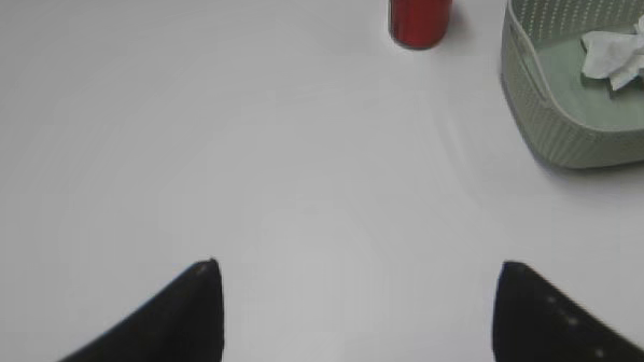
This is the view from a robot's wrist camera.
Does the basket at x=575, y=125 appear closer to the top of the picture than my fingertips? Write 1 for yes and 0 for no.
1
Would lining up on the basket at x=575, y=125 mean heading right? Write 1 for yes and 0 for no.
1
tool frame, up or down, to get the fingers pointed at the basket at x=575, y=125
down
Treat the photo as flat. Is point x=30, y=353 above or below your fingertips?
below
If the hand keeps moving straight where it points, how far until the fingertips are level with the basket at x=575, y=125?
23.9 centimeters
